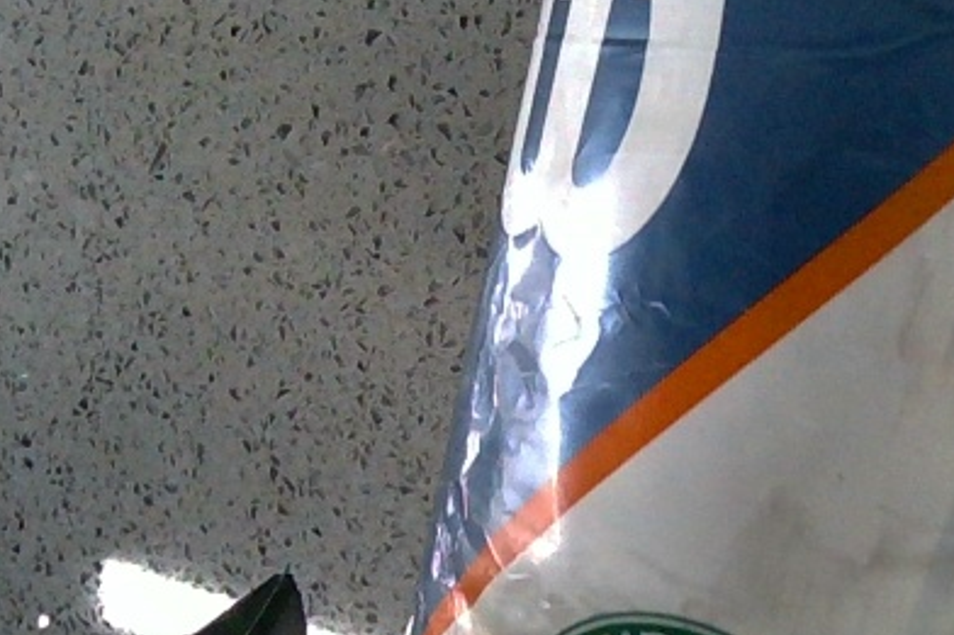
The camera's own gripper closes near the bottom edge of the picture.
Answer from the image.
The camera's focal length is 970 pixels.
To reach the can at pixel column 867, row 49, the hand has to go right.
